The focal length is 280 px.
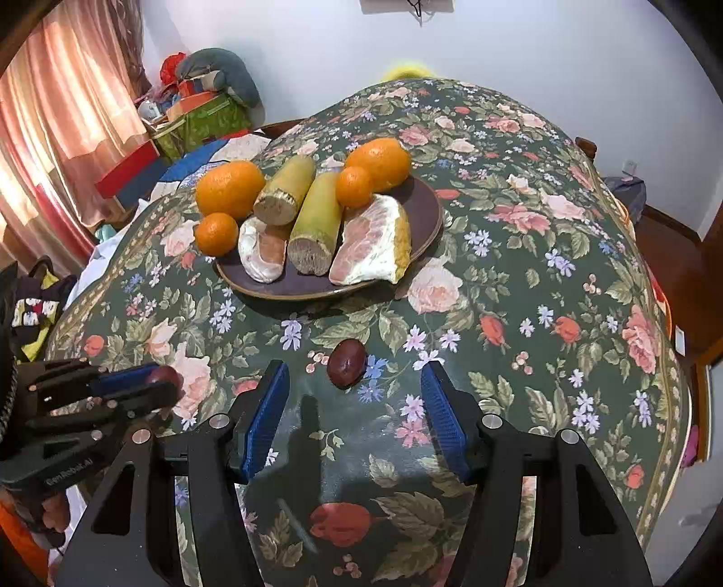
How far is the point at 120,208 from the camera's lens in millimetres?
747

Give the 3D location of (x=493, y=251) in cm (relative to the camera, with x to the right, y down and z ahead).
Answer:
(10.3, -3.5, 18.6)

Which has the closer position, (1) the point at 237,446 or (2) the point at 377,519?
(1) the point at 237,446

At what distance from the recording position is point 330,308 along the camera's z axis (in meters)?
0.184

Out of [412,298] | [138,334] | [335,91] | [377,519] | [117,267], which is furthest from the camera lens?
[335,91]

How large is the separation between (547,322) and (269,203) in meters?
0.214

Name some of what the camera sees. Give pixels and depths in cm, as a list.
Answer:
- brown plate (424, 211): 20.8 cm

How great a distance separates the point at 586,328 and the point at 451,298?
108mm

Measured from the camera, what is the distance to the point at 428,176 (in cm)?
28.0

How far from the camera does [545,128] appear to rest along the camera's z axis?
1.115 feet

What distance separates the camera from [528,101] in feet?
2.852

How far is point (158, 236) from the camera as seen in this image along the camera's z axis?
10.01 inches

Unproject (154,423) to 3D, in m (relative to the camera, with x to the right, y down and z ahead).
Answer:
(-0.134, 0.083, 0.139)

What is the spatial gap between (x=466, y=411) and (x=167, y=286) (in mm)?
261

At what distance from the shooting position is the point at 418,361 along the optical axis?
0.481 feet

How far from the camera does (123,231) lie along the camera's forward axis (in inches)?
25.47

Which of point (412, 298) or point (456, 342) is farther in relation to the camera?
point (412, 298)

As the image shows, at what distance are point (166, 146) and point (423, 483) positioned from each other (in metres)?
1.831
